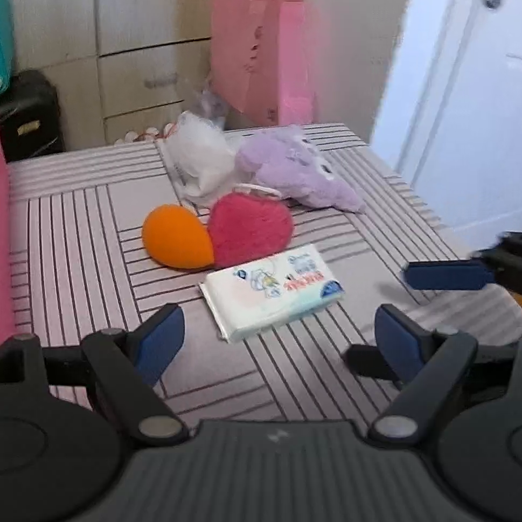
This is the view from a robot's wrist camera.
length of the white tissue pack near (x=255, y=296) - 80mm.
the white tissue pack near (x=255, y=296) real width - 44mm.
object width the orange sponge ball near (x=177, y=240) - 44mm.
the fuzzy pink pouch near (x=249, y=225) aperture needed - 59mm.
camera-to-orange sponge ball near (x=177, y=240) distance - 249mm.
